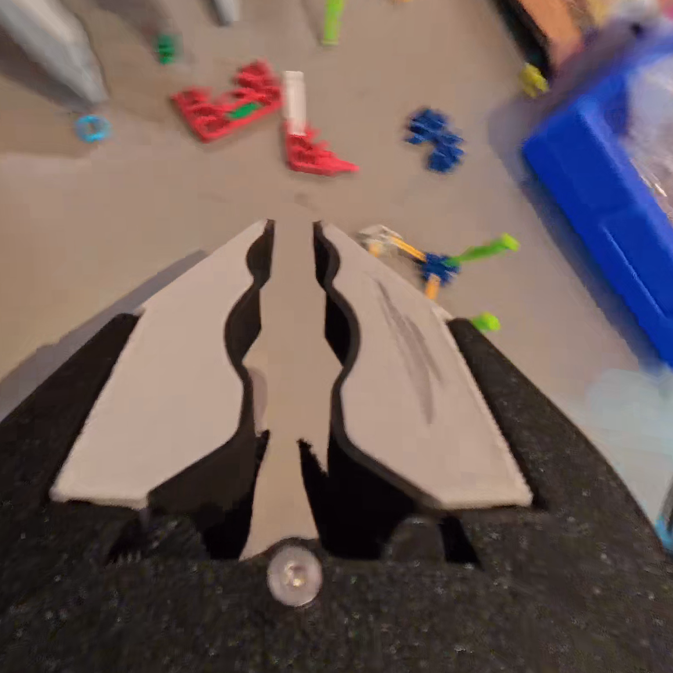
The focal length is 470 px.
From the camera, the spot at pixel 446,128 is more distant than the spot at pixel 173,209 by 3.2in.
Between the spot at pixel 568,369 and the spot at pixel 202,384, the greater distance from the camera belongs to the spot at pixel 568,369.
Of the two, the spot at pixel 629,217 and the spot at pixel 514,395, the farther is the spot at pixel 629,217.
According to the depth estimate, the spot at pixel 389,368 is 3.4in from the camera.
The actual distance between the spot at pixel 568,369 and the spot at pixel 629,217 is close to 3.6in.
